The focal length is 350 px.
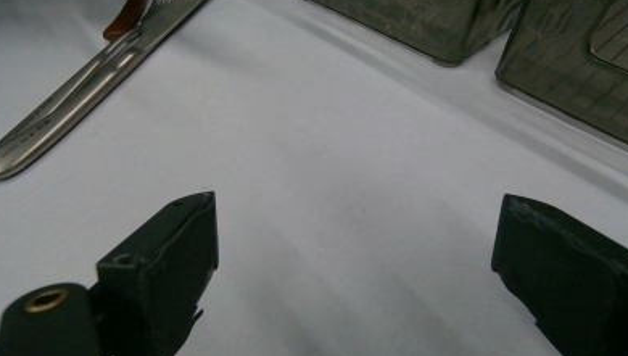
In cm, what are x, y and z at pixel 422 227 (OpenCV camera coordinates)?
(4.4, 2.0, 14.0)

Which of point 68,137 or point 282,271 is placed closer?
point 282,271

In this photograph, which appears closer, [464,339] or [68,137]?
[464,339]

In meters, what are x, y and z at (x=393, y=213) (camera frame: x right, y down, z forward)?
(0.033, 0.015, 0.145)

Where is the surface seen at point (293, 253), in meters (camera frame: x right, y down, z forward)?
(-0.008, 0.030, 0.137)

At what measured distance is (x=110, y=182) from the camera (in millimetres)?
168

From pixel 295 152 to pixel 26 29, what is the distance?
0.255 metres

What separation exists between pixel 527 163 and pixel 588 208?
0.030 metres

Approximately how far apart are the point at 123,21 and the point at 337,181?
0.213m

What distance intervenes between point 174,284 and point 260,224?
0.255 feet

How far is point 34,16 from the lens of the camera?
0.286 meters

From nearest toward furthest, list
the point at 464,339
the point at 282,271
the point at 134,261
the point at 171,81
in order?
the point at 134,261 < the point at 464,339 < the point at 282,271 < the point at 171,81

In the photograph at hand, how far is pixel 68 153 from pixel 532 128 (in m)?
0.237

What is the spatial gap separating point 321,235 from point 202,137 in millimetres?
86

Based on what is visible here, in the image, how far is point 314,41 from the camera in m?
0.236

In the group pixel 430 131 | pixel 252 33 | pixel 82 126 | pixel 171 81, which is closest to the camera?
pixel 430 131

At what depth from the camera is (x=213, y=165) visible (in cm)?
17.0

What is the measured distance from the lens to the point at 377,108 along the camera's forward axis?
0.188 metres

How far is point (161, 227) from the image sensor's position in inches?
2.88

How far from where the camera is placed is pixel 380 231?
0.141 metres

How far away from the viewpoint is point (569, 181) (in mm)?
150

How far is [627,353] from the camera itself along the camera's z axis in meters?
0.061

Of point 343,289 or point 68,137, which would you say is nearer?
point 343,289
